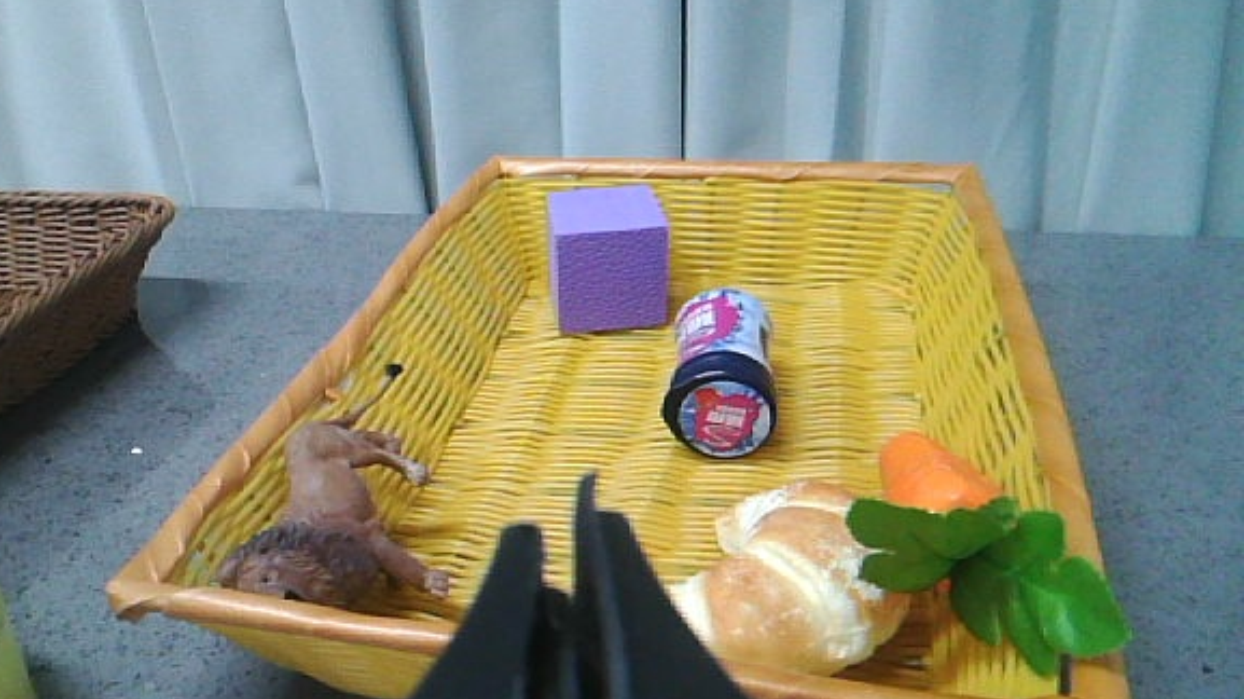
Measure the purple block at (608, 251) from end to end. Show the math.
Actual size ≈ 7.8 cm
Edges: (607, 189), (611, 329)
Apparent size = sqrt((611 - 607)^2 + (329 - 189)^2) = 140 px
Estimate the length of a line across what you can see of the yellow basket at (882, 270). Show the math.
Actual size ≈ 33.3 cm
Edges: (206, 475), (1031, 314)
Apparent size = sqrt((1031 - 206)^2 + (475 - 314)^2) = 841 px
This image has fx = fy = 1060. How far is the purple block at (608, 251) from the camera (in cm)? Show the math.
Depth = focal length * actual size / apparent size = 1060 * 7.8 / 140 = 59.1 cm
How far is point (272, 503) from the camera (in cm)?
39.2
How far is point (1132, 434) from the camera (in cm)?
49.1
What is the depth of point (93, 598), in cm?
42.5
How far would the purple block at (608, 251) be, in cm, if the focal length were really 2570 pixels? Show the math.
Depth = focal length * actual size / apparent size = 2570 * 7.8 / 140 = 143.2 cm
